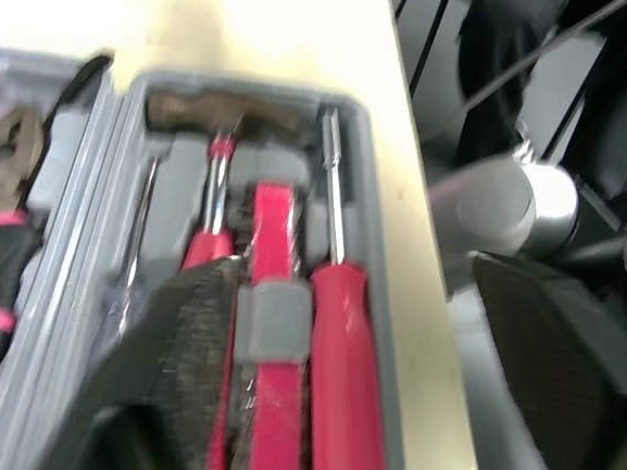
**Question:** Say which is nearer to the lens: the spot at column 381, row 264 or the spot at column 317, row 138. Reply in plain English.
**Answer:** Between the spot at column 317, row 138 and the spot at column 381, row 264, the nearer to the camera turns out to be the spot at column 381, row 264.

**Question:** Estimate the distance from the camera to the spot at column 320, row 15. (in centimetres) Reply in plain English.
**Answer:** In camera coordinates, the spot at column 320, row 15 has a depth of 27.2 centimetres.

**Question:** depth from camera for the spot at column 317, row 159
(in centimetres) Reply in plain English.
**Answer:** The depth at the spot at column 317, row 159 is 20.4 centimetres.

